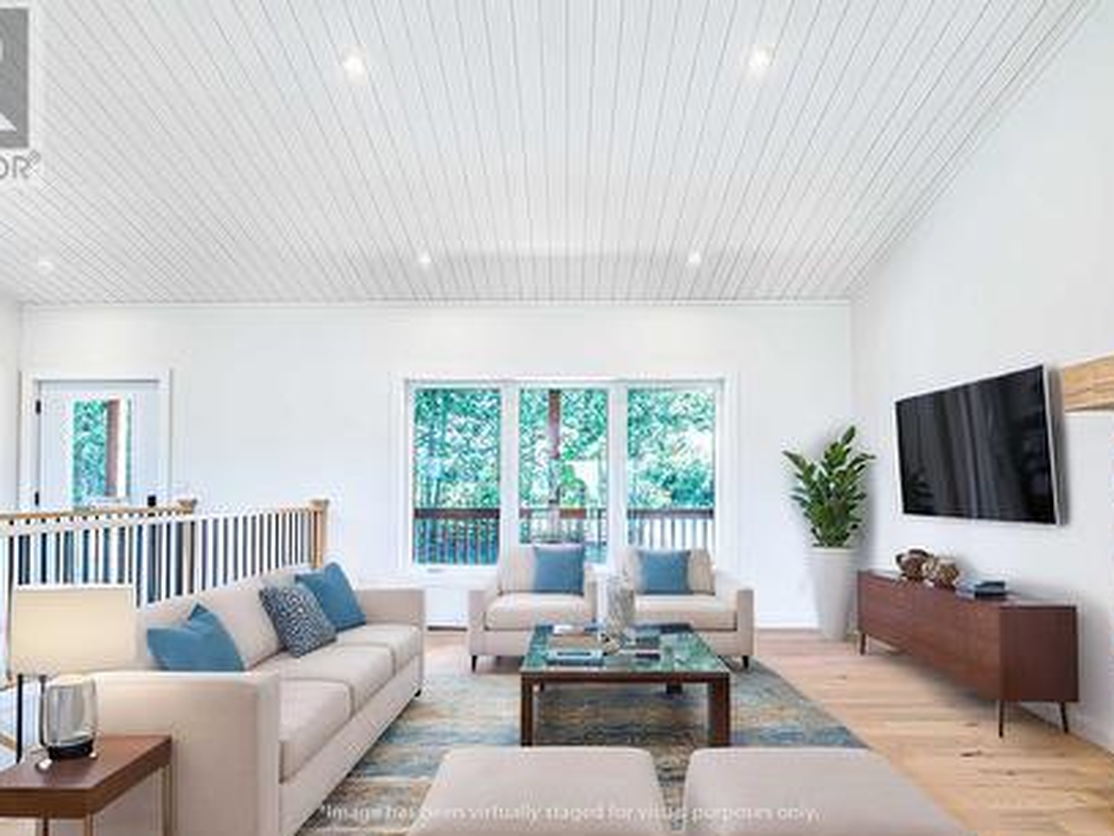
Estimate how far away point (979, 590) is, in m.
4.17
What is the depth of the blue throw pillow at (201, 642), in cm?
280.5
